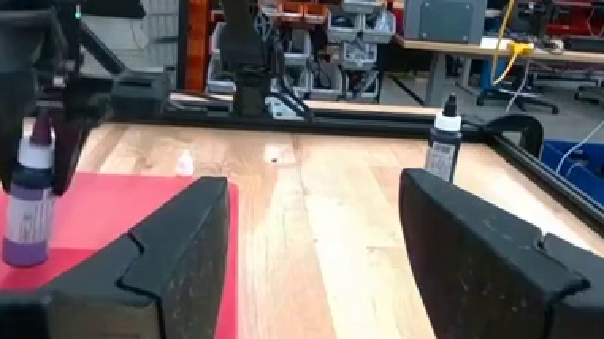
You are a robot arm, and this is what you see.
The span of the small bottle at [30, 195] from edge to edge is 0.027 m.
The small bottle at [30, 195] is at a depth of 0.369 m.
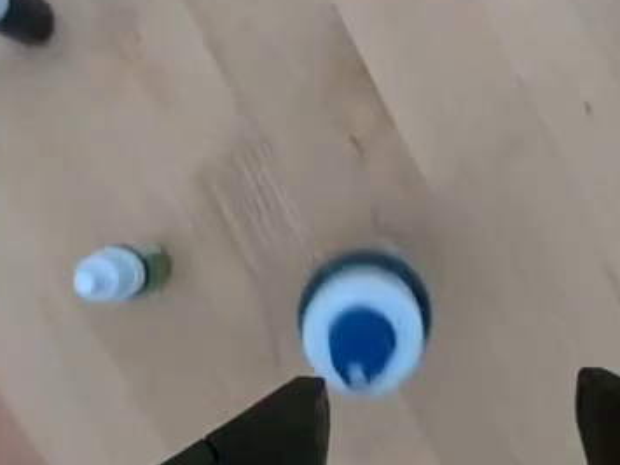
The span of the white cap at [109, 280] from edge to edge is 0.022 m.
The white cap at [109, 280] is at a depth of 0.181 m.
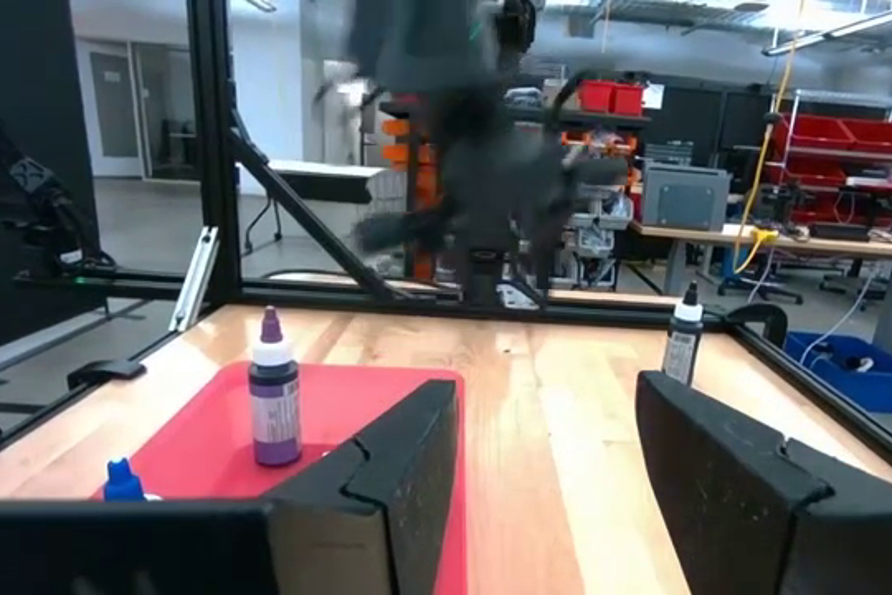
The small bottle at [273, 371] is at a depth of 0.379 m.
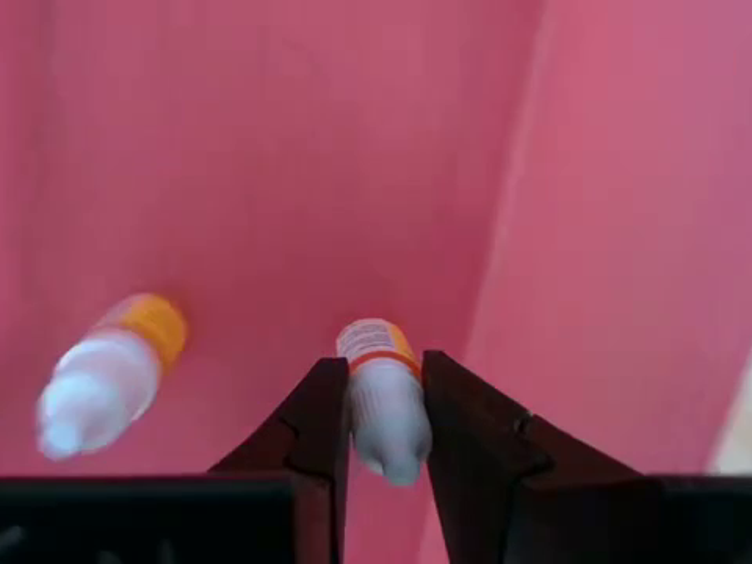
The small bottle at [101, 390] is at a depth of 0.082 m.
